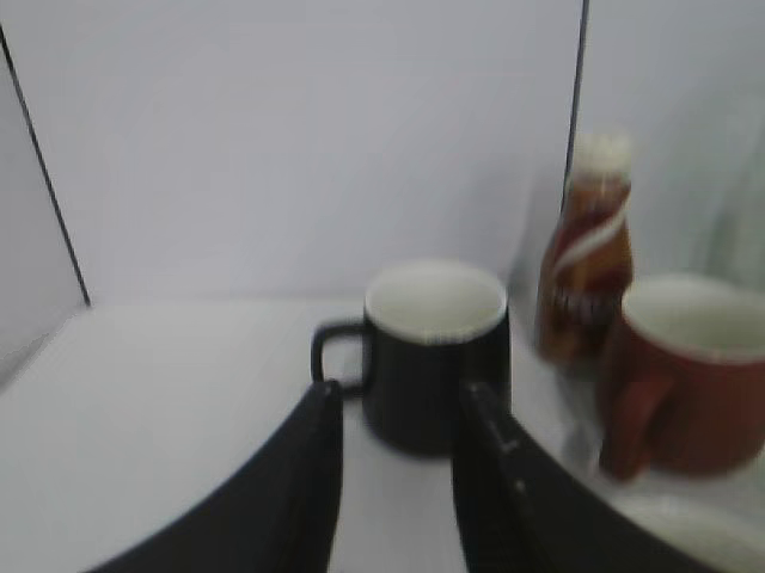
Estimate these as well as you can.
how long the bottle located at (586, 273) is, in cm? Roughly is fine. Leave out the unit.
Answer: 15
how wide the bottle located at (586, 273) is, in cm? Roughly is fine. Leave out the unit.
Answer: 5
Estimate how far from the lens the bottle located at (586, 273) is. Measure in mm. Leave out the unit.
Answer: 362
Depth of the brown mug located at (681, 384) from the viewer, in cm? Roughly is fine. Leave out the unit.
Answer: 28
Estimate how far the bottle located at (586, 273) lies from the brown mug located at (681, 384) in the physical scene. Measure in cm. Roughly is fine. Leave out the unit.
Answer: 10
